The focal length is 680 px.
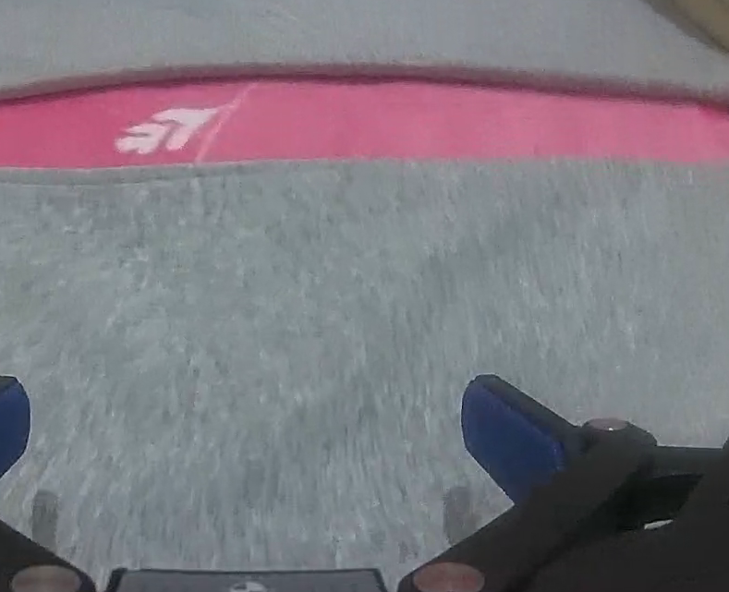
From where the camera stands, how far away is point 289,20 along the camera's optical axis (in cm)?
39.5

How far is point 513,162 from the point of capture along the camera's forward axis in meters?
0.29

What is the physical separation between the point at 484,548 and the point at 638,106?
342mm

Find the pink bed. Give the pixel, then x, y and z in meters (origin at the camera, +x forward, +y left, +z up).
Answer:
[438,121], at (0.325, -0.037, 0.083)

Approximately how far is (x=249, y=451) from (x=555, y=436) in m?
0.11

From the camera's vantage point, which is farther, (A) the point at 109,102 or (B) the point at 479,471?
(A) the point at 109,102

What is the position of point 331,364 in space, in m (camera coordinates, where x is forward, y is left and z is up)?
(0.212, 0.010, -0.021)

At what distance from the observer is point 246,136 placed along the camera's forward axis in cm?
30.7

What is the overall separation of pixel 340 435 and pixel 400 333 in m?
0.04

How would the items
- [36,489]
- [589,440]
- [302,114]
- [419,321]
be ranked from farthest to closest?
[302,114], [419,321], [36,489], [589,440]

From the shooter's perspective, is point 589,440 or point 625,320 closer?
point 589,440

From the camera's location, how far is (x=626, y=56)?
1.283 feet

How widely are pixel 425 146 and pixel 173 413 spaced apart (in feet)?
0.57

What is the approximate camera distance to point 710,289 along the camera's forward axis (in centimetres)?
24.2

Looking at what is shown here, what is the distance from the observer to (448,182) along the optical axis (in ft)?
0.90

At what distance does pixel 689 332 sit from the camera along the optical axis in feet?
0.74

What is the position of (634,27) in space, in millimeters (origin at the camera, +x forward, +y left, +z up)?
(442, -200, 183)

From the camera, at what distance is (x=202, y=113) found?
12.57 inches
